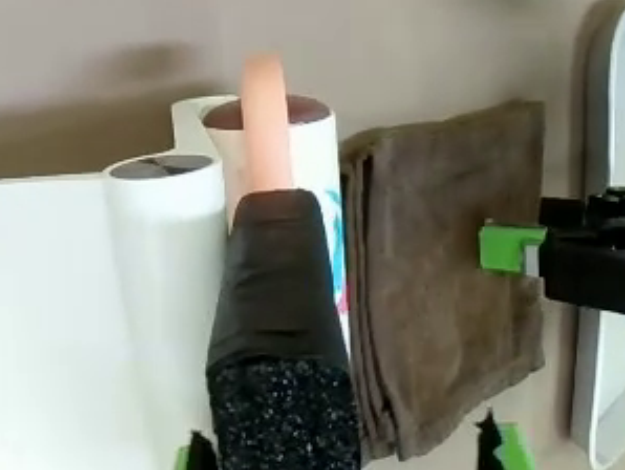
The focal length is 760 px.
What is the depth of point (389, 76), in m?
0.332
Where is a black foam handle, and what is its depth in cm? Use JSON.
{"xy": [277, 305], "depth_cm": 11.4}
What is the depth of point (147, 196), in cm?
15.0
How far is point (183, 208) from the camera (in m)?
0.153
